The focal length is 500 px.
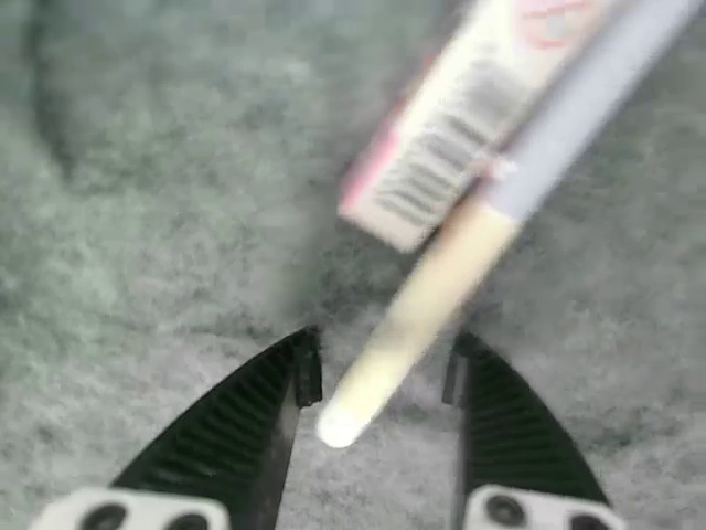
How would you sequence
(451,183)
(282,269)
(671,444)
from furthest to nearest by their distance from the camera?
(671,444), (282,269), (451,183)

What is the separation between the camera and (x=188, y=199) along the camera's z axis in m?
0.10

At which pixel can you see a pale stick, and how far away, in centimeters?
(425, 299), 10.5 centimeters

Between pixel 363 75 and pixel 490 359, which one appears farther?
pixel 490 359

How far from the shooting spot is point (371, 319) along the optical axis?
0.381 feet

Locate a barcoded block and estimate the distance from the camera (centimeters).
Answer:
(441,166), 8.6 centimeters

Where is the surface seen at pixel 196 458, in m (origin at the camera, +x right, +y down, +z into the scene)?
(-0.029, 0.033, 0.085)

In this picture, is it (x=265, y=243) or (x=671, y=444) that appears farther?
(x=671, y=444)

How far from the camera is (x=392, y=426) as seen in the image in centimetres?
13.2

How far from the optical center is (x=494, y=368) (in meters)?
0.11

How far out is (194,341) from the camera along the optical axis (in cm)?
12.1

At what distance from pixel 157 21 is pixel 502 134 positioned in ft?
0.21

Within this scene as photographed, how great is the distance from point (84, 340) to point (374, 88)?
0.301 ft

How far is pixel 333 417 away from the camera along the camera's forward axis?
12.1cm

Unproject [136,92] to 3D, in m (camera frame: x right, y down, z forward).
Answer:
(-0.043, -0.032, 0.094)

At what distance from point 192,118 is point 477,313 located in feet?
0.24

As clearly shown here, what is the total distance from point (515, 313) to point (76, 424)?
119 millimetres

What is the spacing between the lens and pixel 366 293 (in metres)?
0.11

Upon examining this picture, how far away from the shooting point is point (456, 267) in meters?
0.10
